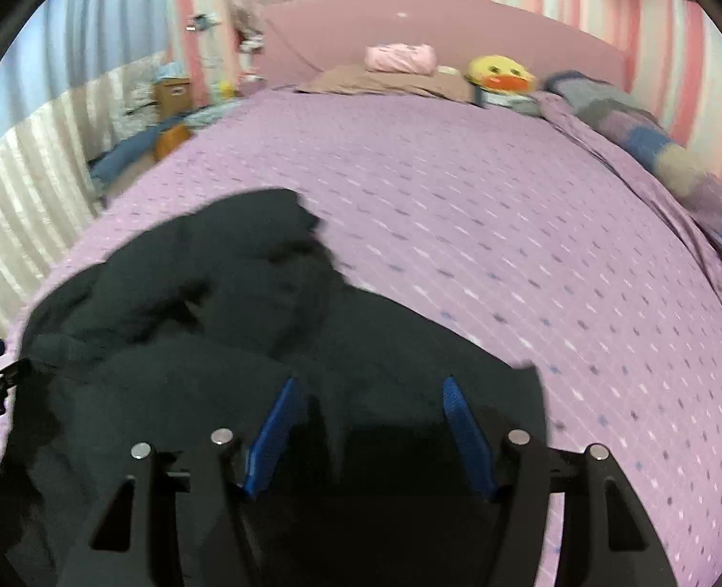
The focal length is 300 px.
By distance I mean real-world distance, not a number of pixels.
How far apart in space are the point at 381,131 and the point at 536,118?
0.728m

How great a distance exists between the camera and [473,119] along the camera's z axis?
2.379ft

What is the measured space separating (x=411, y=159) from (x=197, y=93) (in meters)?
1.835

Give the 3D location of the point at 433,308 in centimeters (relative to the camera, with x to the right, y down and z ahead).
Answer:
(6.7, 1.3, 26.9)

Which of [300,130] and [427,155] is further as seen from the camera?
[300,130]

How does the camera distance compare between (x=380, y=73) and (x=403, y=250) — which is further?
(x=380, y=73)

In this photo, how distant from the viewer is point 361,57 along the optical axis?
1.067m

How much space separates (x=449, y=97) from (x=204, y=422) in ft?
3.900

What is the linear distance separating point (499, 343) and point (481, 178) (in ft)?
1.080

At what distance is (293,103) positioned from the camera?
0.876 m

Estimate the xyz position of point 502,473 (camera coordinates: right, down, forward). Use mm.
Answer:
(36, 46, 60)

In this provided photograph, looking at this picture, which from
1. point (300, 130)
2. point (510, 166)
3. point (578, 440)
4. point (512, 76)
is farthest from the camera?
point (512, 76)

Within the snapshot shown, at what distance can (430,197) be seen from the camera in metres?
0.401

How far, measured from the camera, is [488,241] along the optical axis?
0.333 m

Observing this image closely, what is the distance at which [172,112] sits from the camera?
130.7 cm

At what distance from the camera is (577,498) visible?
0.048 metres

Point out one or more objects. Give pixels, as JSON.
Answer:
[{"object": "jacket", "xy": [214, 293]}, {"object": "patchwork blanket", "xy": [654, 145]}]

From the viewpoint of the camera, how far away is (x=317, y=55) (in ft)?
3.626
